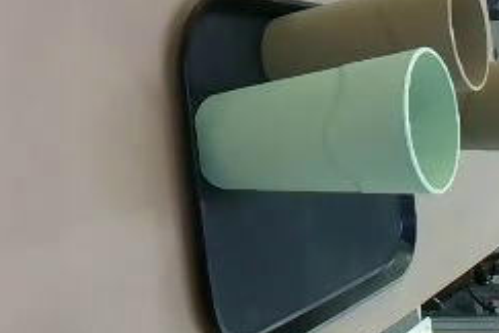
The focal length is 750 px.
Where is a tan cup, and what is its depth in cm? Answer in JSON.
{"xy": [434, 13], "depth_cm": 48.6}
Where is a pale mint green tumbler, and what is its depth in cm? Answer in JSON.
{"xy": [370, 126], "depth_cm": 40.8}
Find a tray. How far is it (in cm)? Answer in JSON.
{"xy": [288, 260], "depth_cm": 57.1}
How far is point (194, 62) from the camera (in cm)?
48.9
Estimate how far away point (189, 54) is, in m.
0.477
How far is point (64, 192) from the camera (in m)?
0.382
